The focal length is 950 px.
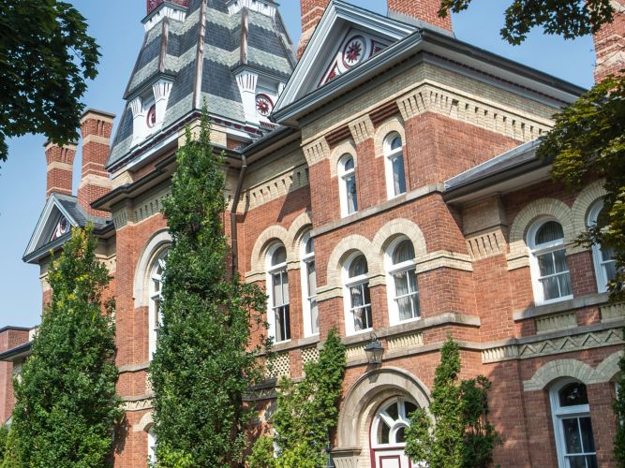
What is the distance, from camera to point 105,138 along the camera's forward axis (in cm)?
3401

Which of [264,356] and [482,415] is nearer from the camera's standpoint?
[482,415]

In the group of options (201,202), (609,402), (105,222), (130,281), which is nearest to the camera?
(609,402)

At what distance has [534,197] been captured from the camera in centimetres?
1673

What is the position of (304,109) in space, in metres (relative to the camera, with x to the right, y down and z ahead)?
(-0.19, -2.51, 19.58)

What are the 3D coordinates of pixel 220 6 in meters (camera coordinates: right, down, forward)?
(-3.10, -7.73, 32.28)

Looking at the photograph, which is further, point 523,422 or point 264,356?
point 264,356

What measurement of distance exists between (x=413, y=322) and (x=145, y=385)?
344 inches

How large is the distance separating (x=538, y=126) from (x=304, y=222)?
16.3 ft

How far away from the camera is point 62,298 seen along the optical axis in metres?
23.5

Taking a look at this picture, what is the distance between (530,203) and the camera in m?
16.8

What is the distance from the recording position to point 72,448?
2160 cm

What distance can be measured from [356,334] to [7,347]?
76.9ft

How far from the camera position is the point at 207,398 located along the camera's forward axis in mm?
18516

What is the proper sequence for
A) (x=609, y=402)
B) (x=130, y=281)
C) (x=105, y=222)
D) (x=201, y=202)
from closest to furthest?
(x=609, y=402) → (x=201, y=202) → (x=130, y=281) → (x=105, y=222)

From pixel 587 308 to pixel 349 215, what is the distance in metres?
4.81

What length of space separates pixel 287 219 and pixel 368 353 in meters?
4.71

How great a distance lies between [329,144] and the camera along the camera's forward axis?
19.3m

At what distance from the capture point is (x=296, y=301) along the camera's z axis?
799 inches

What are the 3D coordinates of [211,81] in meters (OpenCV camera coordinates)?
(-3.04, -4.59, 28.71)

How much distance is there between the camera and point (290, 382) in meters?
18.6

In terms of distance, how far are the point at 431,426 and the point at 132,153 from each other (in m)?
15.9

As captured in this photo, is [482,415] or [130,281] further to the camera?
[130,281]
